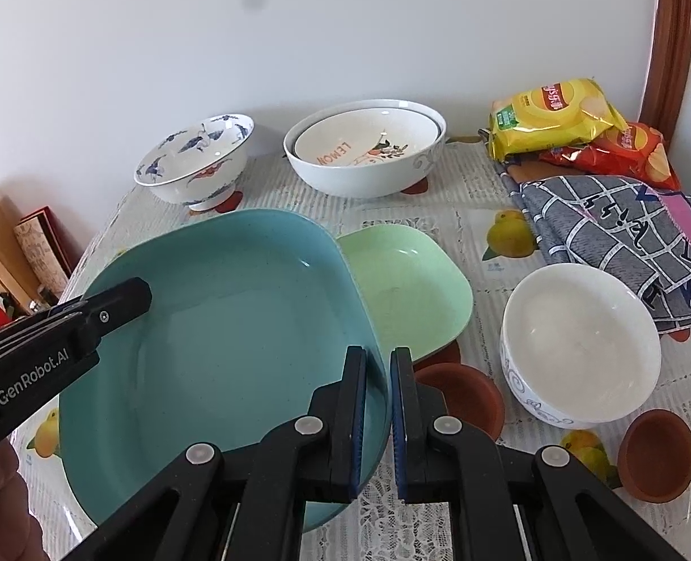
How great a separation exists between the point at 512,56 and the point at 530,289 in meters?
0.403

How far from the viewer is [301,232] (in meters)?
0.156

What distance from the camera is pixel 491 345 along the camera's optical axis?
0.259 metres

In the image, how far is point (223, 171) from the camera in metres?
0.393

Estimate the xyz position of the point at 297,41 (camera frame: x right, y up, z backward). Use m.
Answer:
(-0.077, 0.337, -0.409)

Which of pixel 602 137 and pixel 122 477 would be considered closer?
pixel 122 477

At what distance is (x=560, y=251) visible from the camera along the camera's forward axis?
0.893ft

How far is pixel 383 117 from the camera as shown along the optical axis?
1.484 feet

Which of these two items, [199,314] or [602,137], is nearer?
[199,314]

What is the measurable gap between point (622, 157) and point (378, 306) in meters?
0.363

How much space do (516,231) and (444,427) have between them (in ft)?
1.021

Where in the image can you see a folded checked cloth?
[637, 246]

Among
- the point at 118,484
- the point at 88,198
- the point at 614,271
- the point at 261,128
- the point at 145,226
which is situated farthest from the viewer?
the point at 88,198

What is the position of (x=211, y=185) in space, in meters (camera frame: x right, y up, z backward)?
(-0.167, 0.114, -0.397)

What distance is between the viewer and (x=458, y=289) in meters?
0.278

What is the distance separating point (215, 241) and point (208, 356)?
0.056 meters

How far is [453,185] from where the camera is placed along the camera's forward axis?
402 millimetres

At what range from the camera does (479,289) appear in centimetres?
29.5
